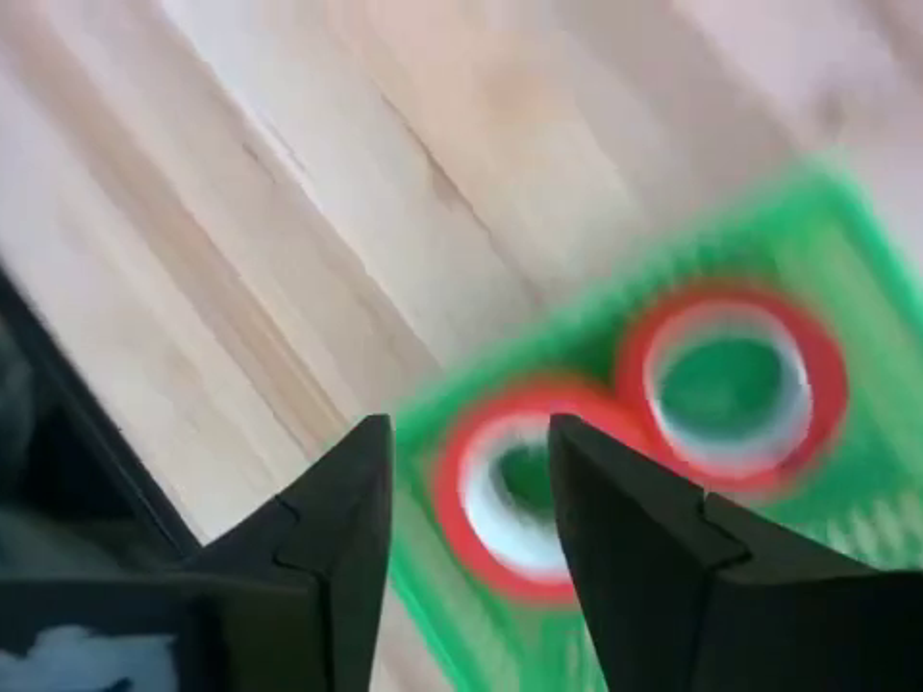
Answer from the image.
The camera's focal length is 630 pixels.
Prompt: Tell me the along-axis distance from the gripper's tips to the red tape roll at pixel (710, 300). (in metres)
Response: Looks like 0.081 metres.

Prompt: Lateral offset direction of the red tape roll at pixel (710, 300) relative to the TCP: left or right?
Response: The answer is right.

